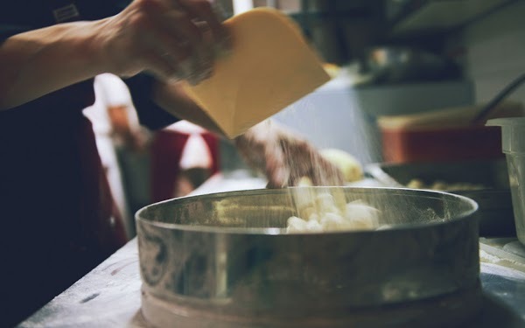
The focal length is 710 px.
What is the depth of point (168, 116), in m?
1.01
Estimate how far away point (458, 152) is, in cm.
122.3
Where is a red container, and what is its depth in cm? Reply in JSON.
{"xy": [443, 135], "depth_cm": 122.8}
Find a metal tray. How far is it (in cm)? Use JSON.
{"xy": [461, 172], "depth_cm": 108.5}
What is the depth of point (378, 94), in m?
1.67
